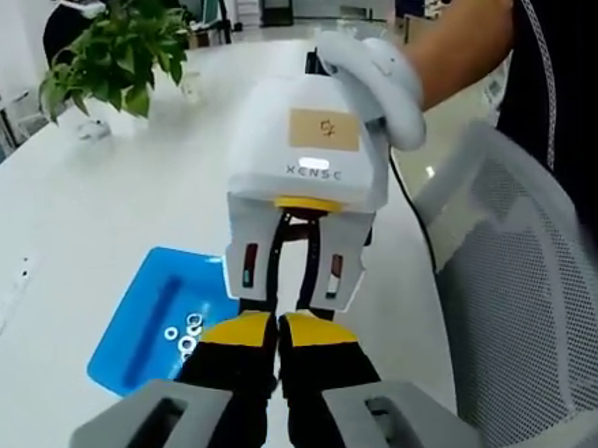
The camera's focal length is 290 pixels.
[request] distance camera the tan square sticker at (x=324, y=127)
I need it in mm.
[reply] 101 millimetres
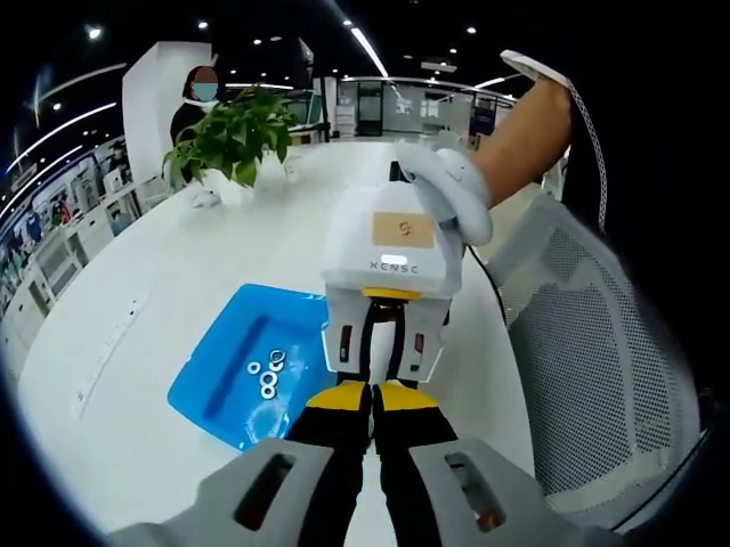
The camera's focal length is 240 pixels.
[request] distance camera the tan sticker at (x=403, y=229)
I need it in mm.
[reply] 98 millimetres
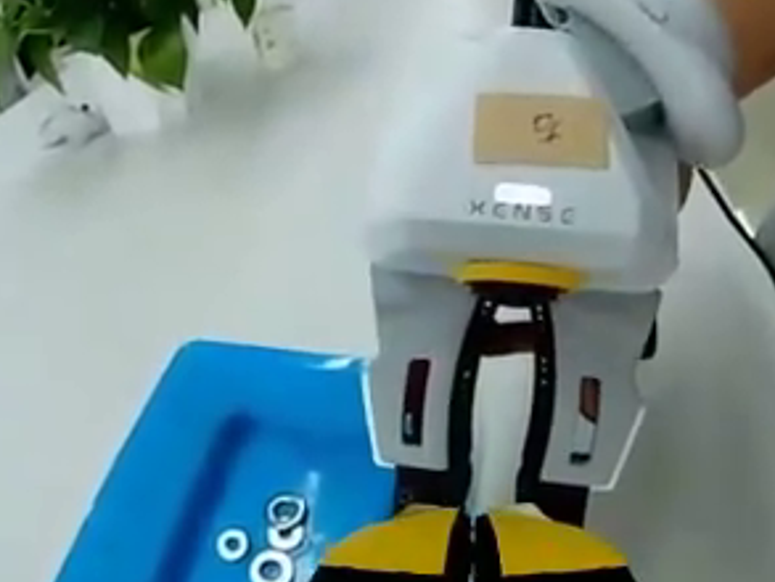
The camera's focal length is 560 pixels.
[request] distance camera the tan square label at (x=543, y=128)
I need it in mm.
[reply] 107 millimetres
